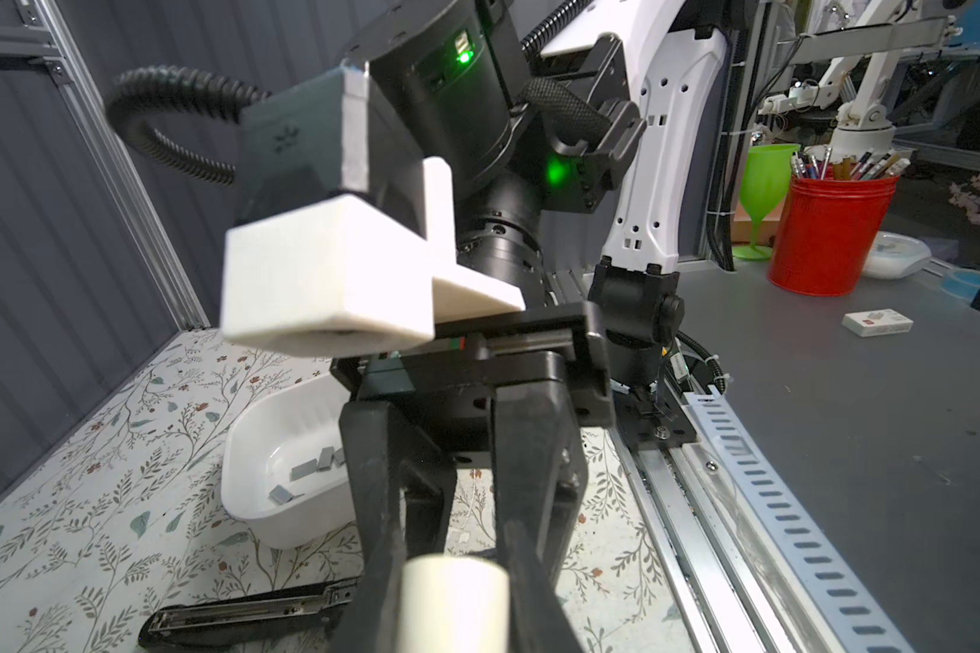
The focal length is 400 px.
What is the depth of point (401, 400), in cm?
13.9
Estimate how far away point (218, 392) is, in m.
0.587
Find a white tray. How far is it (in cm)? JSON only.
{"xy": [282, 432], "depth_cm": 47.1}
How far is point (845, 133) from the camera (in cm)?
98.5
